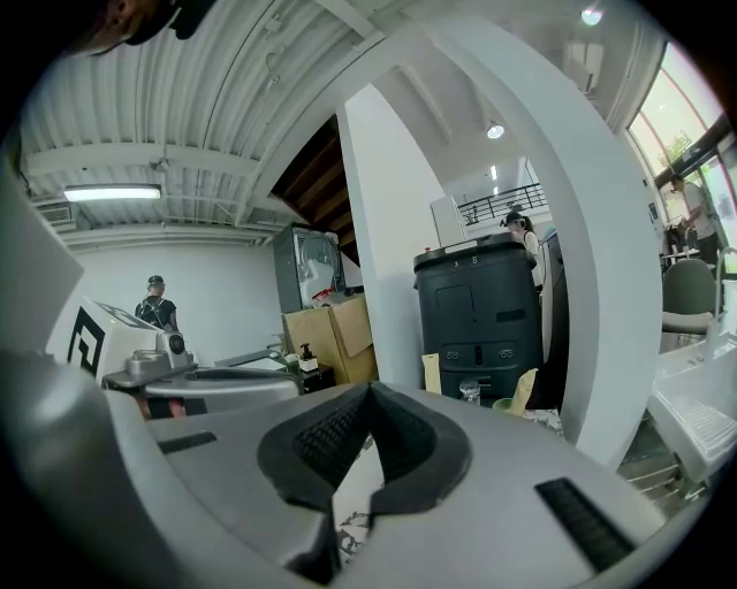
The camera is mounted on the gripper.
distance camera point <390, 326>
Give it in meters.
0.891 meters
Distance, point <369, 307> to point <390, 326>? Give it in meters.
0.149 meters
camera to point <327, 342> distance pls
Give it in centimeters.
83.0 centimeters
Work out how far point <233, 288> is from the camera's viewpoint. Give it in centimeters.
260.8 centimeters
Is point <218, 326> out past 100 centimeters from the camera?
yes
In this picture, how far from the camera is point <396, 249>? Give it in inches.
40.8 inches
